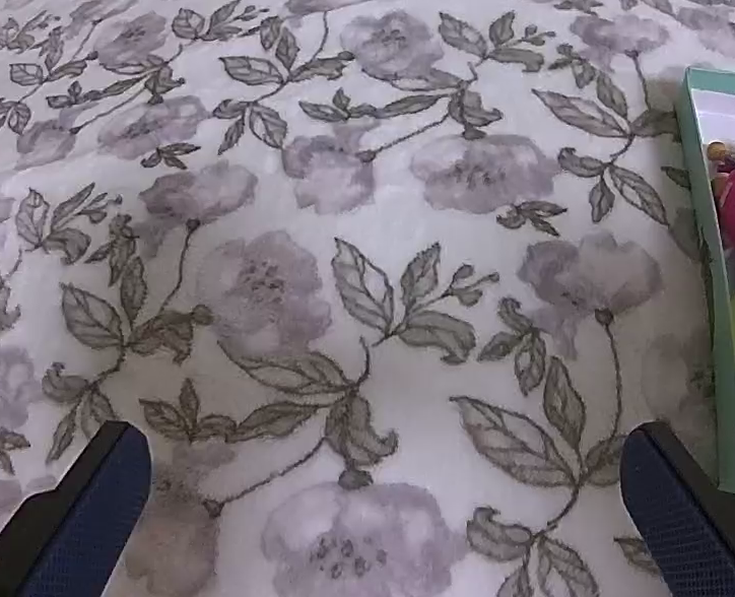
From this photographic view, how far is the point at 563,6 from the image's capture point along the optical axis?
0.386 metres

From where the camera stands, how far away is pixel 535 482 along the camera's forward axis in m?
0.234

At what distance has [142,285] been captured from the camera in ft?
0.999

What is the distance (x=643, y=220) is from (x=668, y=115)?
0.087 metres

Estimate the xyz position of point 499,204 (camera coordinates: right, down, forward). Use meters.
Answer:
(0.066, -0.047, 0.306)

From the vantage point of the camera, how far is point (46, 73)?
423 millimetres

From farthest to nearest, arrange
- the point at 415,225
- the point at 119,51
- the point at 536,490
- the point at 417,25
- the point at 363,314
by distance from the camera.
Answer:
the point at 119,51 → the point at 417,25 → the point at 415,225 → the point at 363,314 → the point at 536,490

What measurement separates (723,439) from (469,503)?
10.6cm

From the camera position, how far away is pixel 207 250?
1.021ft

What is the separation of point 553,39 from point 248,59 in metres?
0.204

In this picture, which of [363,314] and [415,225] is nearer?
[363,314]

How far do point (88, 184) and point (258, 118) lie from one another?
0.112 meters

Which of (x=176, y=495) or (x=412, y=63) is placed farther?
(x=412, y=63)

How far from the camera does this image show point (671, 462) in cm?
9.9

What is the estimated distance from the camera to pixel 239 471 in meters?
0.250

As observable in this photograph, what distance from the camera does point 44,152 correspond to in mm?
372

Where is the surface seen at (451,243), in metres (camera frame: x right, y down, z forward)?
(0.040, -0.026, 0.297)

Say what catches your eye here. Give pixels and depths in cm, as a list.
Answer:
- flowered bed cover (283, 270): 30.0 cm
